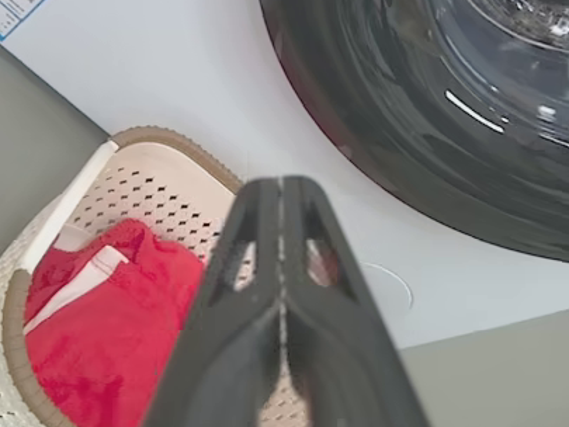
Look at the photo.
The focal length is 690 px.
Prompt: Given the spot at pixel (512,273) and the spot at pixel (312,103), return the one farther from the camera.
Response: the spot at pixel (512,273)

Prompt: Camera distance of the spot at pixel (38,326)?
Response: 56.0 centimetres

Prompt: What's the camera's distance to the spot at pixel (321,142)?
Response: 62.3 centimetres

